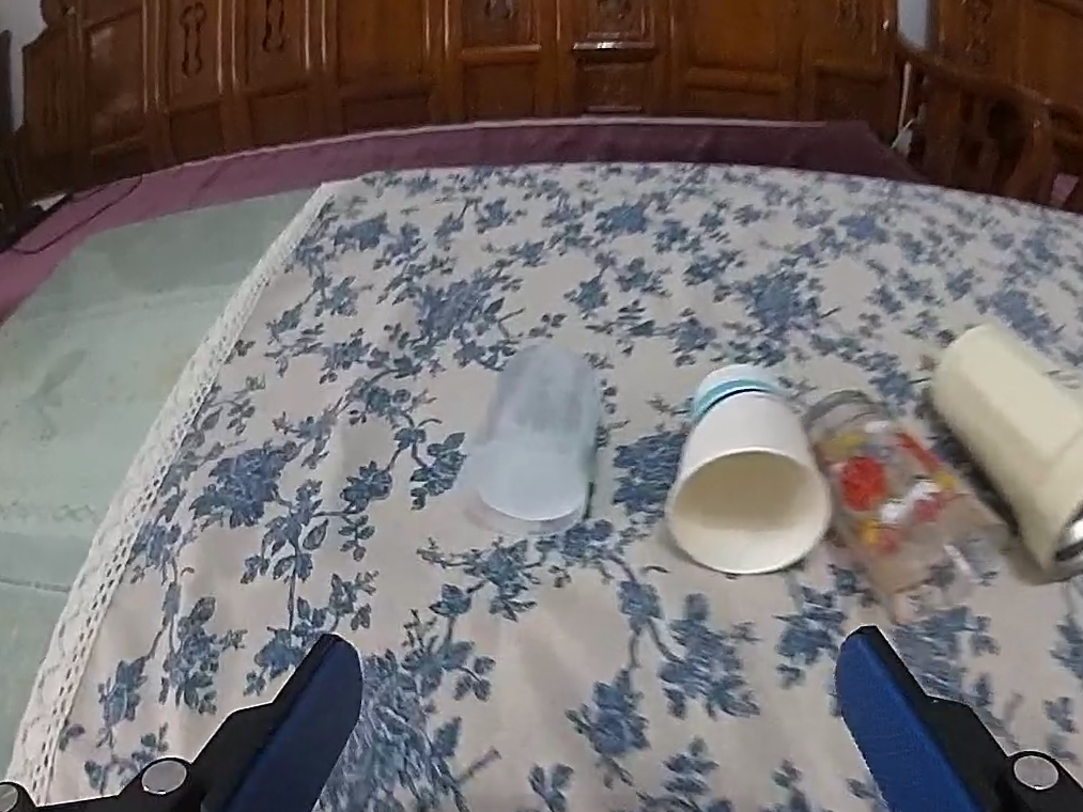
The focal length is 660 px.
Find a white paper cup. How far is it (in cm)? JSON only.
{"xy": [749, 488], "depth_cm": 27.0}
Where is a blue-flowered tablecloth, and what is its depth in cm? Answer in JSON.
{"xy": [603, 782], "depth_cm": 22.6}
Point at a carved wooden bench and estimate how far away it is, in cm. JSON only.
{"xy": [496, 13], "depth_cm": 106.4}
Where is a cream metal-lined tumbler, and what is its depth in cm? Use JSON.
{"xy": [1047, 446], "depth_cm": 26.3}
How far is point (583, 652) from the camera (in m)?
0.268
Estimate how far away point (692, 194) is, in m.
0.602
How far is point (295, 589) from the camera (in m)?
0.284
